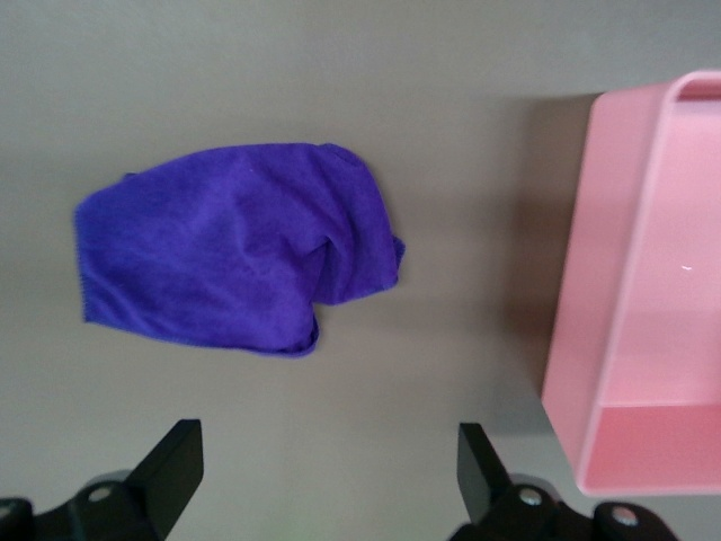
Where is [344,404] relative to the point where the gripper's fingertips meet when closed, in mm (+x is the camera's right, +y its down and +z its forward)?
(-9, 74, 279)

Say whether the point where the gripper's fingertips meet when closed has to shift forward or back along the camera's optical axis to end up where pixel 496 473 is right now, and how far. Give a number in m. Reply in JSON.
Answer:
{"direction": "back", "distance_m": 0.049}

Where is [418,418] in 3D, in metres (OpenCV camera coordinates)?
(0.057, 0.152, 0.453)

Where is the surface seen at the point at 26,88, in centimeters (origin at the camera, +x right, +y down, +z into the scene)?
(-25.5, -13.9, 32.8)

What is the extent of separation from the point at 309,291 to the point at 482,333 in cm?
17.0

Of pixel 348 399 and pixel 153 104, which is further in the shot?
pixel 348 399

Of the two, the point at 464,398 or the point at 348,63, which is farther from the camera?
the point at 464,398

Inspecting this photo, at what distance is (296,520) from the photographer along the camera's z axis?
0.50 m

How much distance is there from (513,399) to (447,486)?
13.2 centimetres

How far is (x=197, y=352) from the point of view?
417mm

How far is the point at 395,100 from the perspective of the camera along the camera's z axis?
0.34 m

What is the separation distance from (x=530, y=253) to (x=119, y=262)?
0.36 m

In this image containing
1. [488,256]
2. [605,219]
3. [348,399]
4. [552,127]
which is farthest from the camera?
[348,399]

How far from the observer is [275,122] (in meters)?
0.34

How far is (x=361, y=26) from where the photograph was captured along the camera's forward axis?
1.044 feet

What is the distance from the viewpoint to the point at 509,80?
1.097 ft

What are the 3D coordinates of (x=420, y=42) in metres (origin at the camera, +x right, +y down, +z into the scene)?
(0.043, -0.172, 0.323)

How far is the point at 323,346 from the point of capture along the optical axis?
419 millimetres

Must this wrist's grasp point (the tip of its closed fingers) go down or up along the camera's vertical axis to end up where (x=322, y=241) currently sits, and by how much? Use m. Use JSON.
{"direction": "up", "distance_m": 0.085}

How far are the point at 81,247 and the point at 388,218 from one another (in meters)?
0.26

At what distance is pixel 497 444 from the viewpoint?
46.8 cm

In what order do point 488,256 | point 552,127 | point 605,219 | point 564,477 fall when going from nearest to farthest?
point 605,219, point 552,127, point 488,256, point 564,477

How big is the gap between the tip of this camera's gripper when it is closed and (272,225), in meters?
0.23

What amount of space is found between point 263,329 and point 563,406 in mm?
280

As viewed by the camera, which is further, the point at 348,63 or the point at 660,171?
the point at 660,171

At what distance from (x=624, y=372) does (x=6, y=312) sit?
1.953 feet

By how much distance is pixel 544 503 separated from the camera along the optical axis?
3.96 inches
